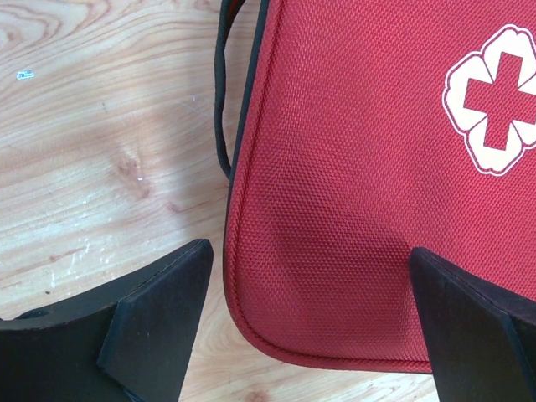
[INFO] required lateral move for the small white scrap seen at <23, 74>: left
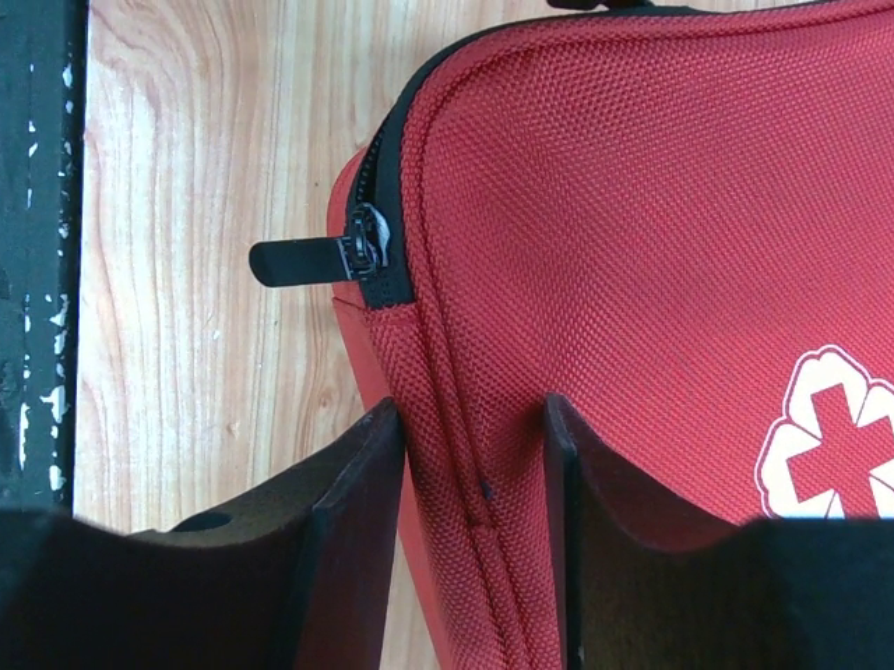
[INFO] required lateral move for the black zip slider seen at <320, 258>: left
